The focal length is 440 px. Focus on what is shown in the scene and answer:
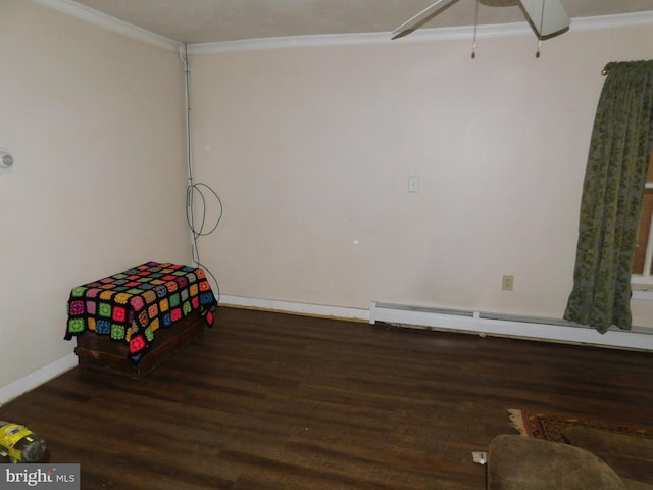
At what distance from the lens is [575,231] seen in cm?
318

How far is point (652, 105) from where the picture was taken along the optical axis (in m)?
2.81

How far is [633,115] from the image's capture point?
2826 mm

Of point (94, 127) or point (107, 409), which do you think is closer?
point (107, 409)

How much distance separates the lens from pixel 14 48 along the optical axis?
2.35 metres

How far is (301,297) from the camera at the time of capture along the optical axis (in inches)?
152

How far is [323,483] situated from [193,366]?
52.8 inches

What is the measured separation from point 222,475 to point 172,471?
23 cm

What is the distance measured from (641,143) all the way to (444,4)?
2.01 m

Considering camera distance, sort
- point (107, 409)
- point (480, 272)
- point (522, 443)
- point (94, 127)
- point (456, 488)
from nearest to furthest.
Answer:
1. point (522, 443)
2. point (456, 488)
3. point (107, 409)
4. point (94, 127)
5. point (480, 272)

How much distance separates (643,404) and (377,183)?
2231 mm

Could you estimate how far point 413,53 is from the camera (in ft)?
10.6

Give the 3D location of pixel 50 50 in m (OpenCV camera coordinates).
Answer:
(-1.61, -1.13, 2.54)

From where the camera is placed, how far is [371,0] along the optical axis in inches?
101

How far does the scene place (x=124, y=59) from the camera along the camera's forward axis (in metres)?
3.09

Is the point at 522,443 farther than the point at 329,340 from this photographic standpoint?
No

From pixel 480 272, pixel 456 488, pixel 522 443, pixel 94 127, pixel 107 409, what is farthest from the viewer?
pixel 480 272

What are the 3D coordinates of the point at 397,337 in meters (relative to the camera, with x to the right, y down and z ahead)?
(0.55, 0.72, 3.39)

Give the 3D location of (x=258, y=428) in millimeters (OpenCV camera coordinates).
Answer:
(-351, 948, 2256)

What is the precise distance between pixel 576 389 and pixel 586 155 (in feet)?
5.23

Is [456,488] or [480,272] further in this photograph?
[480,272]

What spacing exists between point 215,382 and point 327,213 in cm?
162

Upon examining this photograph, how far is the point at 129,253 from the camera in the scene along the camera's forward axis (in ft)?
10.7
